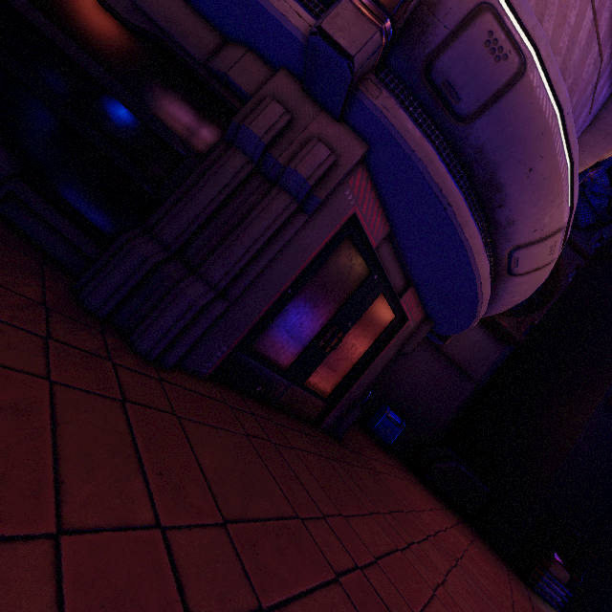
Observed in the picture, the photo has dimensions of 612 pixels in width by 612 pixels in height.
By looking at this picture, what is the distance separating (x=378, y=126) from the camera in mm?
2770

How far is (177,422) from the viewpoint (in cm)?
226

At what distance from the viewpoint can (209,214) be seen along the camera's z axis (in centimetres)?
300

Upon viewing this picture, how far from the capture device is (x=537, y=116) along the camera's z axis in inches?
106

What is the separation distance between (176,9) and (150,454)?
434 centimetres

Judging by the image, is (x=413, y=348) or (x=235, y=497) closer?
(x=235, y=497)

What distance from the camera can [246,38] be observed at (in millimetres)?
3082

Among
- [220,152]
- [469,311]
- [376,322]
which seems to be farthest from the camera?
[376,322]

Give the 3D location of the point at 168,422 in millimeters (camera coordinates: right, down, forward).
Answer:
(-976, 826, 2176)

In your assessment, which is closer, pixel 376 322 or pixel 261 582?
pixel 261 582

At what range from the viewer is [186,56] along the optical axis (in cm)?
331

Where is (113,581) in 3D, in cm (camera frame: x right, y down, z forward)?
(-68, 98, 108)

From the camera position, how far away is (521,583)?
7.64 m

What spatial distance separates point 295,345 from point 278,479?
6.06 ft

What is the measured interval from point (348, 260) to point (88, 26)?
390 centimetres

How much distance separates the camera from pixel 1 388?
140 cm

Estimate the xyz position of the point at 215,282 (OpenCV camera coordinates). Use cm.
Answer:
(-87, -23, 295)

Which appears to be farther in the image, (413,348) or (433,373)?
(433,373)

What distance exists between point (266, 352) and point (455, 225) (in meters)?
2.64

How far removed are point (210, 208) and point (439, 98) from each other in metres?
2.32

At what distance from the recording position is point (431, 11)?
2436mm

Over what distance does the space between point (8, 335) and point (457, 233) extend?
3.72 m

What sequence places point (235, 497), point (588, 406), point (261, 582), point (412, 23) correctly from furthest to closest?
point (588, 406) > point (412, 23) > point (235, 497) > point (261, 582)
